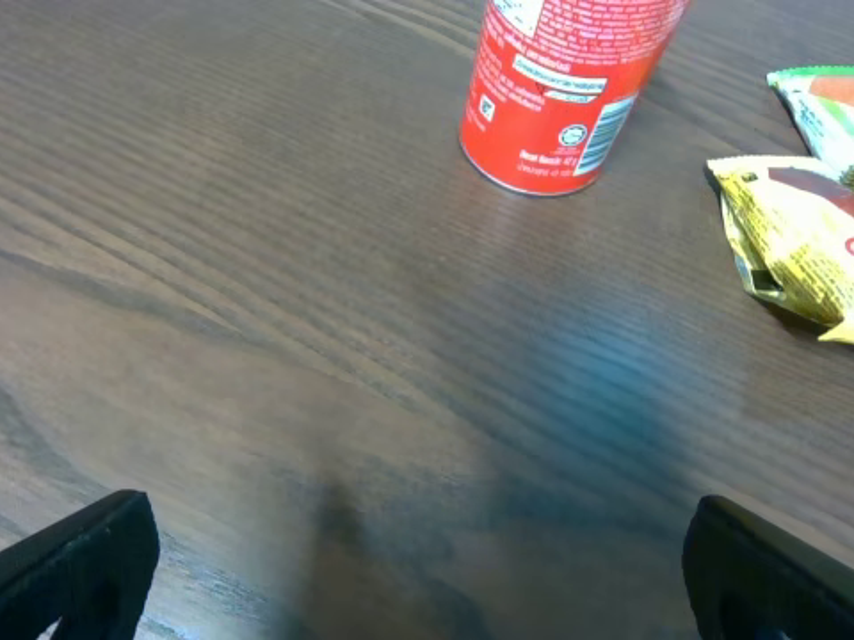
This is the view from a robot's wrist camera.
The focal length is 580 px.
### Seen from the wrist camera, if the arm fetches the yellow Le-mond packet at 826,260 and brings it back to the gripper's starting point, is the trip back a move to the left? Return JSON.
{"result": "yes"}

### Which thirds line would the yellow Le-mond packet at 826,260 have to cross the centre of the frame to reach: right or left? Return JSON.
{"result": "left"}

